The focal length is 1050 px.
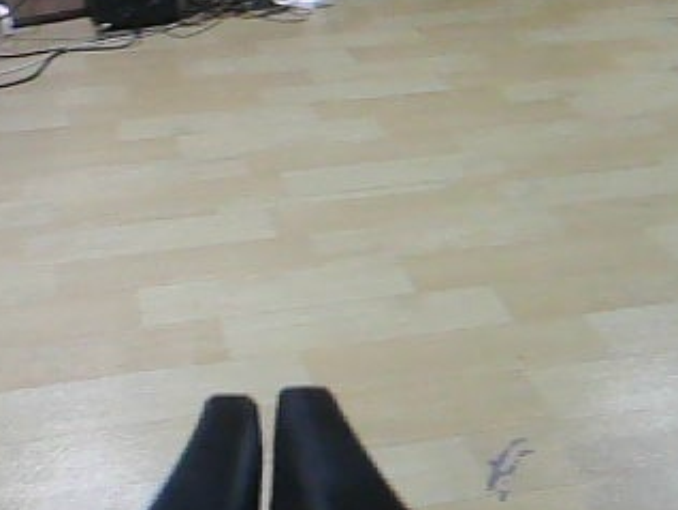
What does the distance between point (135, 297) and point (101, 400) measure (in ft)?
0.921

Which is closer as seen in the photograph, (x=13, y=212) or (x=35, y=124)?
(x=13, y=212)

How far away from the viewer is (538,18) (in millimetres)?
3135

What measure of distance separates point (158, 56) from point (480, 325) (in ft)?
4.894

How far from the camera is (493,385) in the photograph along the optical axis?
1617 millimetres

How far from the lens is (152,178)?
2.223 metres

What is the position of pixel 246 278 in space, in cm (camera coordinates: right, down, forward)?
(-16.5, 4.3, 187.6)

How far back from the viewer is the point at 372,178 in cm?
222.3

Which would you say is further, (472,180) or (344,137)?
(344,137)

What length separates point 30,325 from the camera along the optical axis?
5.722ft

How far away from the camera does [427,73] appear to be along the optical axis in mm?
2746

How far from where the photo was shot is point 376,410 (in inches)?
61.53

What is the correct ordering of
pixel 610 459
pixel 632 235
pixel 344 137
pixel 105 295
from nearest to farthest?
pixel 610 459 → pixel 105 295 → pixel 632 235 → pixel 344 137

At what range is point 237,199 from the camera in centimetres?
213.4

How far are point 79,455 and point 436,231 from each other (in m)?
0.835

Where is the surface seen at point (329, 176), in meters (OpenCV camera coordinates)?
(-0.020, -0.165, 2.223)

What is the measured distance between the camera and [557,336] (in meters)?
1.731

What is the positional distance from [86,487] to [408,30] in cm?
196.2

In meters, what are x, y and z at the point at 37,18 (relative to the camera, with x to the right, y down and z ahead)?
(-0.905, -0.710, 3.103)

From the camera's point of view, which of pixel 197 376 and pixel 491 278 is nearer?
pixel 197 376

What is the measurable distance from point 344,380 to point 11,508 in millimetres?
516

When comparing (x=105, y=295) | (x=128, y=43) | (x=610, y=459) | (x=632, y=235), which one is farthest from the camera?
(x=128, y=43)

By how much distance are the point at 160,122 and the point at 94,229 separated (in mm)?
530
